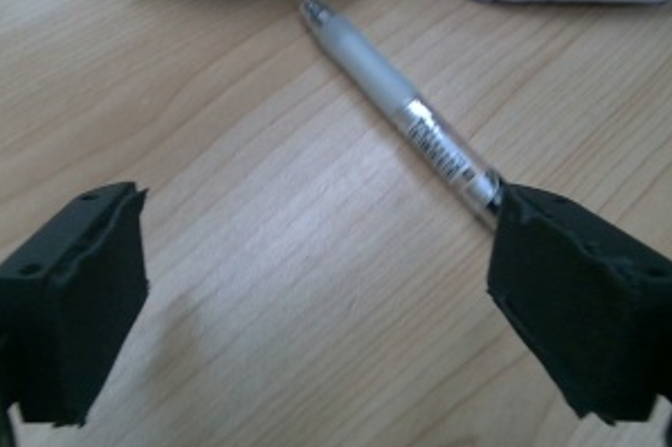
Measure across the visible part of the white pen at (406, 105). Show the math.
Physical size ≈ 1.0 cm
Edges: (391, 120), (417, 95)
Size in pixels = √((417 − 391)² + (120 − 95)²) = 36 px
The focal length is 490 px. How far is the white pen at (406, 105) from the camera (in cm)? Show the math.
Depth = focal length × physical size ÷ size in pixels = 490 × 1.0 ÷ 36 = 13.6 cm
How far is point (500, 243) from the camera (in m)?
0.10
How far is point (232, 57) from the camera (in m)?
0.16
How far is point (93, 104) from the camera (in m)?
0.15
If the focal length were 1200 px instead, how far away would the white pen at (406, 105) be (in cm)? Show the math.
Depth = focal length × physical size ÷ size in pixels = 1200 × 1.0 ÷ 36 = 33.3 cm
